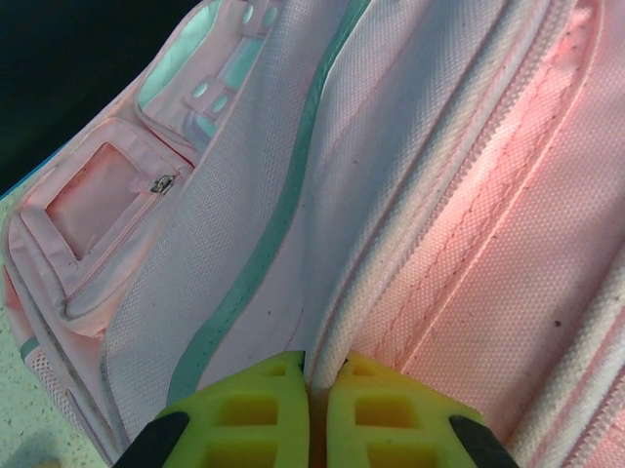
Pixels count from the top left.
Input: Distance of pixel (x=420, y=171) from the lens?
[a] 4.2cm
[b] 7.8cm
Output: b
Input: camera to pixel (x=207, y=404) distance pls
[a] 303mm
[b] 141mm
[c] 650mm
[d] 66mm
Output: d
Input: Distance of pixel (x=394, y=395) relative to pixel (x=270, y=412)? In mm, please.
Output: 23mm
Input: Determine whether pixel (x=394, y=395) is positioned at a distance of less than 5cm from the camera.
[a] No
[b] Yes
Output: a
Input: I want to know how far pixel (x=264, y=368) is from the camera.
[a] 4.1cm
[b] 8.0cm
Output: b
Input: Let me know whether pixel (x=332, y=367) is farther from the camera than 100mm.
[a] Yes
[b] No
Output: b
